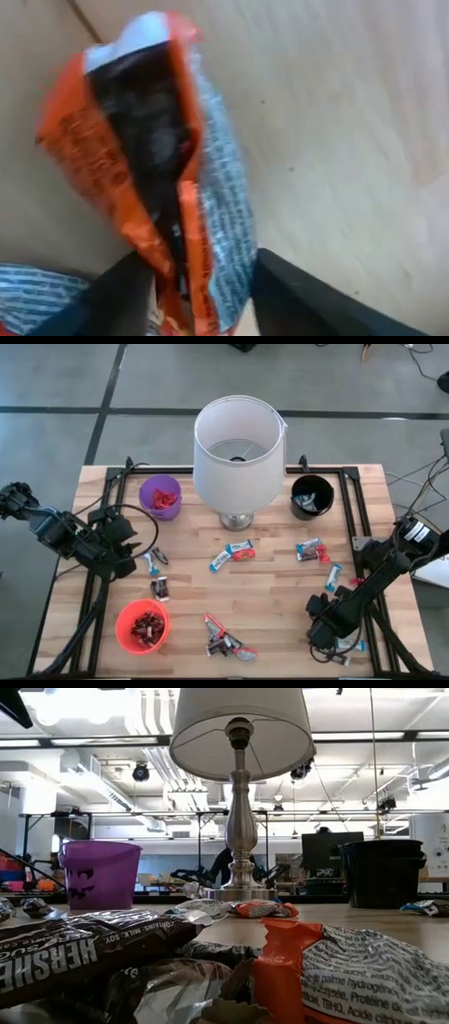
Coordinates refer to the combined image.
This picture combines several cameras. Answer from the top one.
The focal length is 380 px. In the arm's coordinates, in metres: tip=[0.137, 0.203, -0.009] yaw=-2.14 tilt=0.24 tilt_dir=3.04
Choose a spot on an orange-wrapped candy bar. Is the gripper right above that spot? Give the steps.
Orange-wrapped candy bar: at (157, 174)
Spot straight below the gripper: (209, 269)
Error right in the picture ≈ -0.015 m
Error up in the picture ≈ 0.040 m
Picture right, in the arm's axes = (cos(yaw), sin(yaw)) = (cos(-2.14), sin(-2.14)) = (-0.539, -0.842)
Picture up, in the arm's axes = (-sin(yaw), cos(yaw)) = (0.842, -0.539)
Move = error right × picture right + error up × picture up = -0.015 × (-0.539, -0.842) + 0.040 × (0.842, -0.539) = (0.042, -0.009) m
New position = tip + move = (0.137, 0.203) + (0.042, -0.009) = (0.179, 0.194) m
Distance to move = √(0.042² + (-0.009)²) = 0.043 m
Lined up (within 0.02 m)? 0.043 ≥ 0.02, so no
